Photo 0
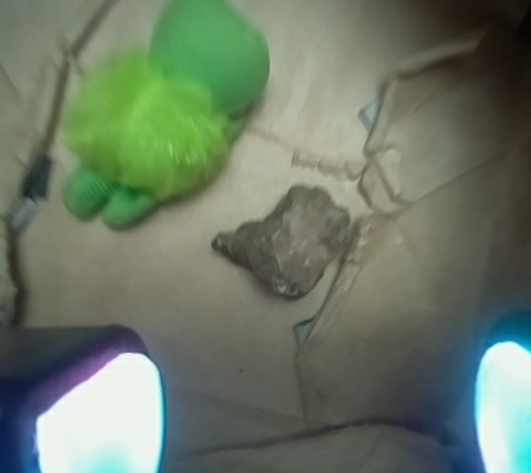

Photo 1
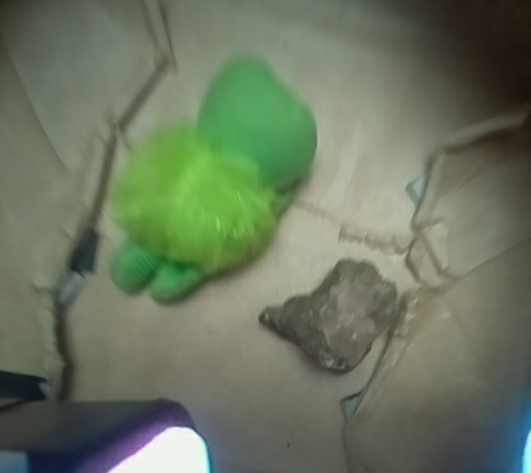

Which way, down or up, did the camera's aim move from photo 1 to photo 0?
down
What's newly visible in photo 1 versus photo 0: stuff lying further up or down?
up
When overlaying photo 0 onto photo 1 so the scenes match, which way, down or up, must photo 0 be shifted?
down
